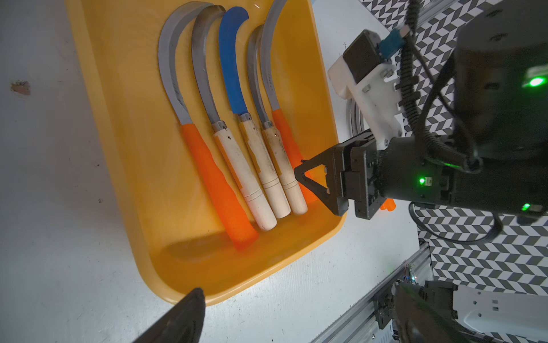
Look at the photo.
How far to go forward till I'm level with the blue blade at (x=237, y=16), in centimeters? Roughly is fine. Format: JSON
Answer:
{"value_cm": 26}
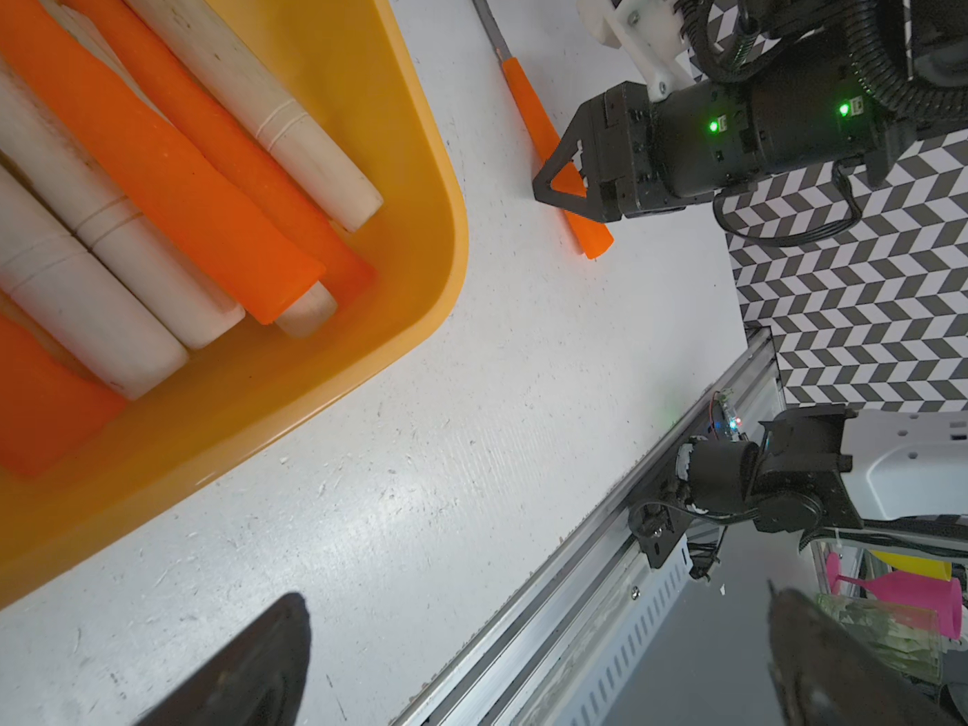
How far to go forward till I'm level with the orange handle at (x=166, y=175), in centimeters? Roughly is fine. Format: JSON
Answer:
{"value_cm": 9}
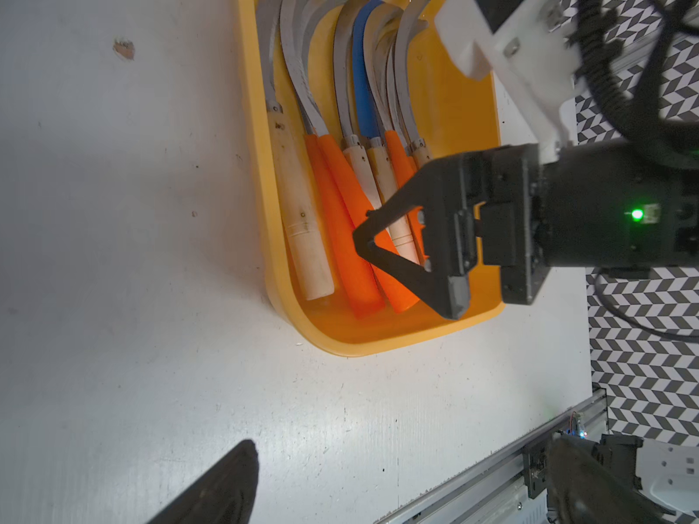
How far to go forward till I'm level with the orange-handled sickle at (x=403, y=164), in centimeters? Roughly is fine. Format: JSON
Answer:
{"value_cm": 22}
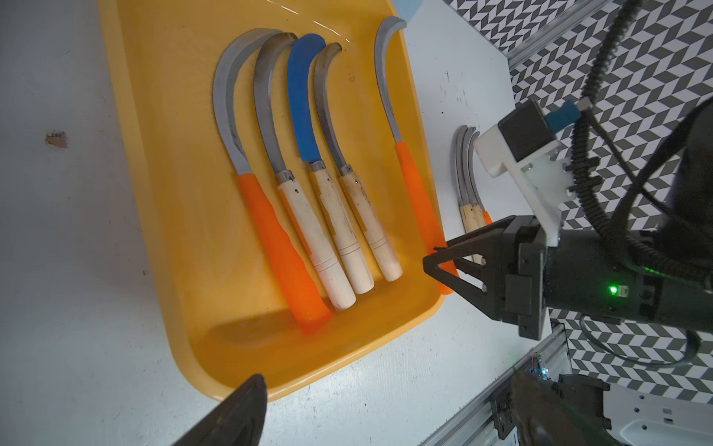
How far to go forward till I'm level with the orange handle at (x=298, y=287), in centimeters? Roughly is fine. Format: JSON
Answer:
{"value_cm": 12}
